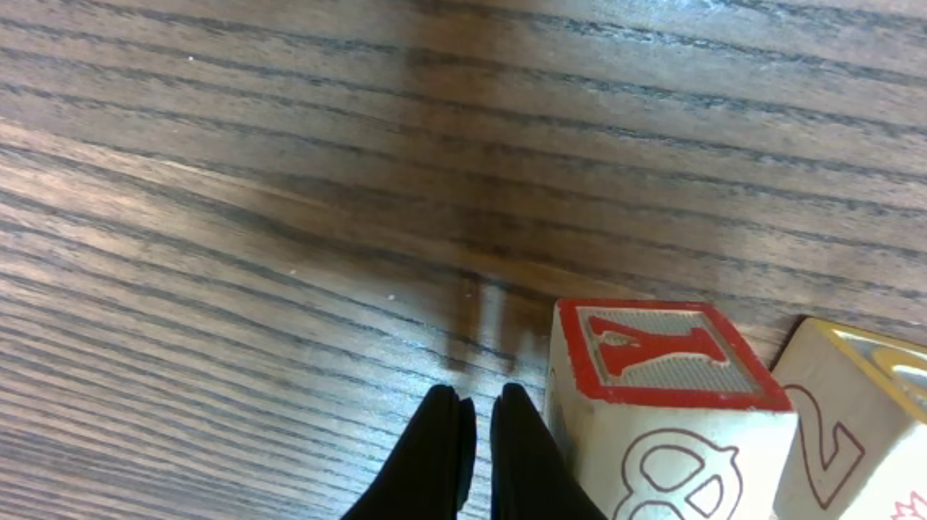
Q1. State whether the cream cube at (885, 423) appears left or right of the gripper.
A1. right

